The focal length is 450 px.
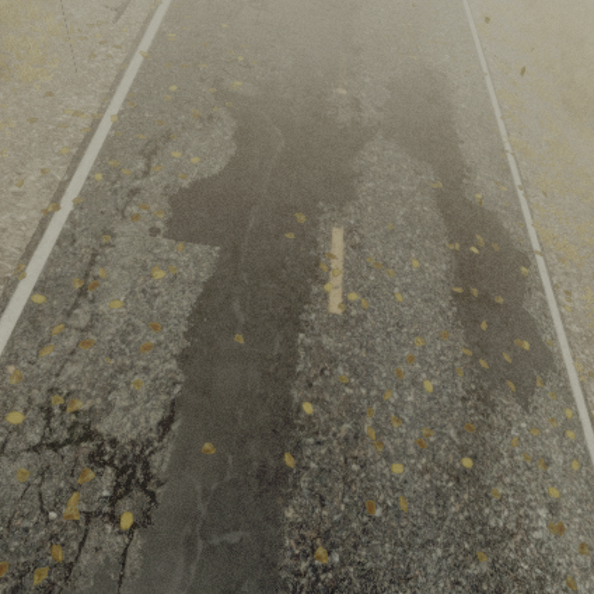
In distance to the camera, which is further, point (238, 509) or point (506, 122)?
point (506, 122)

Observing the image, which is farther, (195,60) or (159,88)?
(195,60)

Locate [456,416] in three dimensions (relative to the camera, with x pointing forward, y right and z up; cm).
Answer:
(538, 199, -149)

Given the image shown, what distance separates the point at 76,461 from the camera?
444 cm

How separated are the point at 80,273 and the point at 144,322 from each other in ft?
3.39

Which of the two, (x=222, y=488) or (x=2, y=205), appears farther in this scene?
(x=2, y=205)

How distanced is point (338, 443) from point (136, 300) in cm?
290

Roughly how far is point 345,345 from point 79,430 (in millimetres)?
3038

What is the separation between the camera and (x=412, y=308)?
242 inches

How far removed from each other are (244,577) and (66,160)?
19.4 ft

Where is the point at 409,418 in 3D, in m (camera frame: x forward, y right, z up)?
(5.24, 1.37, -1.46)

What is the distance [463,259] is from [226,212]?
370cm

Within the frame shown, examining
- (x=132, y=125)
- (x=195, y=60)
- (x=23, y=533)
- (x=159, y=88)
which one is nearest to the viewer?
(x=23, y=533)

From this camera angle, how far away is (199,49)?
859 cm

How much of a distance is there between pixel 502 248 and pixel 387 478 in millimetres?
4495

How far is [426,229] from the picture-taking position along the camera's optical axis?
23.3ft

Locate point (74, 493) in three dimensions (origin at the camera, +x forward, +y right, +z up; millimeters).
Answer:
(4266, -2030, -1828)

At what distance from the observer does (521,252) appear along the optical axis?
7.39 metres

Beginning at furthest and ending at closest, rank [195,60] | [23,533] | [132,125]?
[195,60], [132,125], [23,533]

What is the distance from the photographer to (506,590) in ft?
14.5

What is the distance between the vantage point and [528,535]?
4.77 metres

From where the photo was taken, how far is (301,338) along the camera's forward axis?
5560mm

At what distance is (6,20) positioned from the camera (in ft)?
27.1
